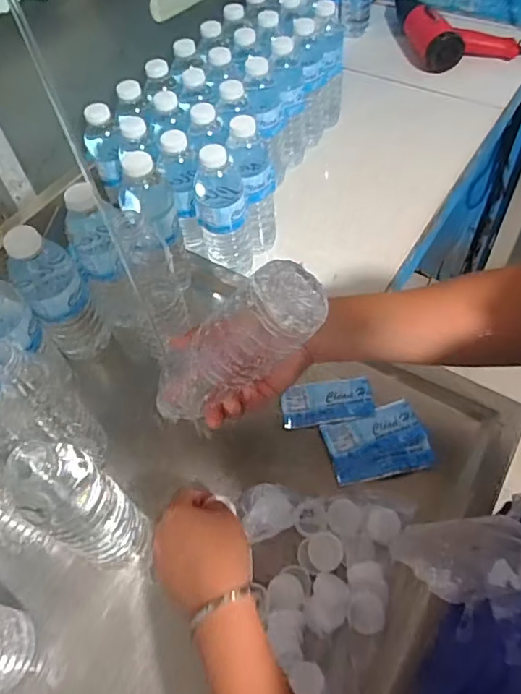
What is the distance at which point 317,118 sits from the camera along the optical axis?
2.916 ft

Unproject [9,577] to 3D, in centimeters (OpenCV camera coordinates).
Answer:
(-24.1, 21.9, 53.0)

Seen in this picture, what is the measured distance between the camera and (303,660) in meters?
0.46

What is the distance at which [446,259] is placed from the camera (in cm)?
166.3

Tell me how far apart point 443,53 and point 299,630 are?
950 mm

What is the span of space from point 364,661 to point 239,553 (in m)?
0.15

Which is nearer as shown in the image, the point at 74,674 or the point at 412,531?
the point at 412,531

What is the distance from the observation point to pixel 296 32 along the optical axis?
0.72m

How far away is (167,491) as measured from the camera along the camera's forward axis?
55.4 cm

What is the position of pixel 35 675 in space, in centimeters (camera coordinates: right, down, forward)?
(-19.6, 28.3, 49.1)

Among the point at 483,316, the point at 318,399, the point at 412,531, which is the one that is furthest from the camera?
the point at 318,399

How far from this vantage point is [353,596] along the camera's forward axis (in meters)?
0.48

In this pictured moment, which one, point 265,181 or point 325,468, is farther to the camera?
point 265,181

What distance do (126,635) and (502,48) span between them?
1133 millimetres

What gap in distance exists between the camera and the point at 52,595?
526 millimetres

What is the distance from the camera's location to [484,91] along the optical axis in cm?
93.9

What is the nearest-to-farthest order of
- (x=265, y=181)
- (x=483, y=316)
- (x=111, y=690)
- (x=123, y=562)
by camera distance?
(x=483, y=316) → (x=111, y=690) → (x=123, y=562) → (x=265, y=181)

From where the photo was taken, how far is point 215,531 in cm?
41.9

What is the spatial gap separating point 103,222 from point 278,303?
10.56 inches

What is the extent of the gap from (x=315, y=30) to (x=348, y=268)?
0.35m

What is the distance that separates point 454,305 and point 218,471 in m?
0.29

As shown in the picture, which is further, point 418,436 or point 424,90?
point 424,90

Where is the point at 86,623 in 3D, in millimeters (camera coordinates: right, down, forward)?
(-159, 249, 509)
